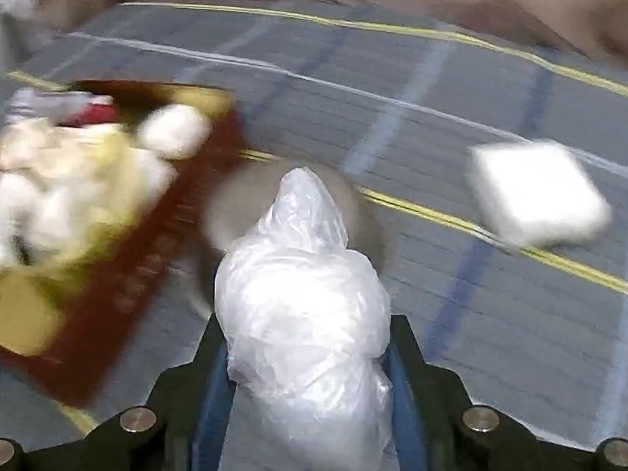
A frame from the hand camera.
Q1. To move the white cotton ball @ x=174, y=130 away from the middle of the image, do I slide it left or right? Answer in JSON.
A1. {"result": "left"}

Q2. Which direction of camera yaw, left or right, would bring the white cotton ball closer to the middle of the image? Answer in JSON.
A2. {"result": "left"}

